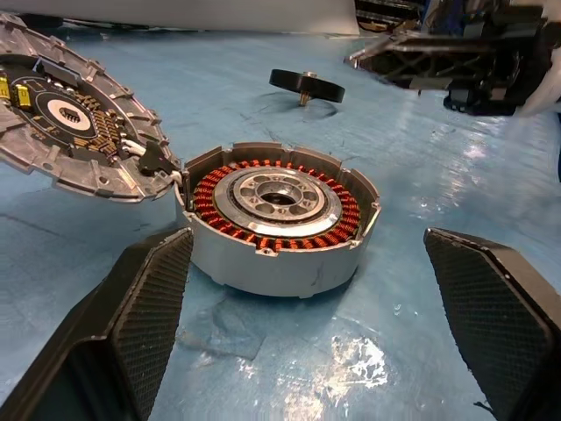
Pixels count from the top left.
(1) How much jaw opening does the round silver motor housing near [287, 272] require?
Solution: About 0.09 m
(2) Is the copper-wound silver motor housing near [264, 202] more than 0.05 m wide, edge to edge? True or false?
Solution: True
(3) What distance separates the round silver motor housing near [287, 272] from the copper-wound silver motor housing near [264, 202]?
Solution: About 0.04 m
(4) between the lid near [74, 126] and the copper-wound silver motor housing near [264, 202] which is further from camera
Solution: The copper-wound silver motor housing
